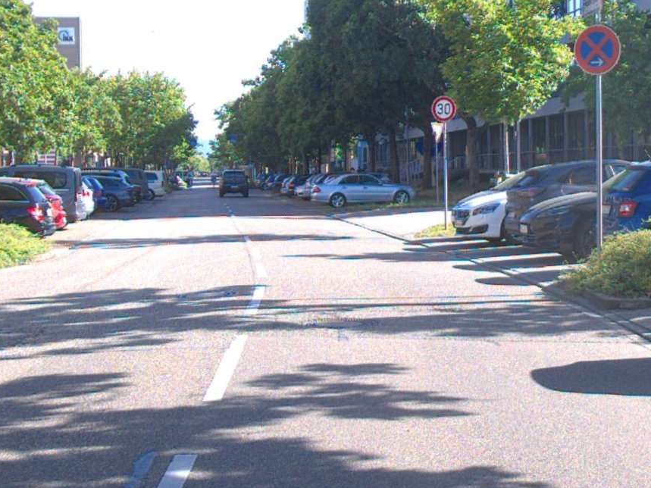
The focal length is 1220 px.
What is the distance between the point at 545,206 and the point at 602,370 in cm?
1031

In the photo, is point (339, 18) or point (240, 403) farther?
point (339, 18)

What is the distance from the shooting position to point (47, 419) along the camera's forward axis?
7.88 m

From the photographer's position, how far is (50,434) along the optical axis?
743 centimetres

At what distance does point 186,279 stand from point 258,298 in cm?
327

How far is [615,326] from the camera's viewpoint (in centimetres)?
1186

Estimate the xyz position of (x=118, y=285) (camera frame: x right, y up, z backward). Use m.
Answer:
(-2.81, -0.53, -17.08)

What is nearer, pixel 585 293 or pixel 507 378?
pixel 507 378

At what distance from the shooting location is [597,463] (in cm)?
642

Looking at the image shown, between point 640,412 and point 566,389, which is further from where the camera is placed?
point 566,389

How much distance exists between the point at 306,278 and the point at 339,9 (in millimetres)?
36355

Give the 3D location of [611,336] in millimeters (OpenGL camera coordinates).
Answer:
(2648, -819, -11241)

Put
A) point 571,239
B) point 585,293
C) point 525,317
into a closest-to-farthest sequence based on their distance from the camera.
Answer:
point 525,317, point 585,293, point 571,239

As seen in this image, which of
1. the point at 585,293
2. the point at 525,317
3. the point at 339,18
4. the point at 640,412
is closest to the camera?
the point at 640,412

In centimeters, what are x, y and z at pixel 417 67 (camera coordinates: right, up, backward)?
(370, 673, -4870)

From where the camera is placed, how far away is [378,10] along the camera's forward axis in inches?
1880

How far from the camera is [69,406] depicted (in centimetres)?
818

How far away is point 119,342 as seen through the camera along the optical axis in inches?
442

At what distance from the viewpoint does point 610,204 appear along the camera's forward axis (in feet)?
55.9

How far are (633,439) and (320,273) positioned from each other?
11.3m

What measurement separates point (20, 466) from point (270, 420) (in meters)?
1.60

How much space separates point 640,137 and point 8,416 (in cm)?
5084

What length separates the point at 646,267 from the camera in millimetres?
13923
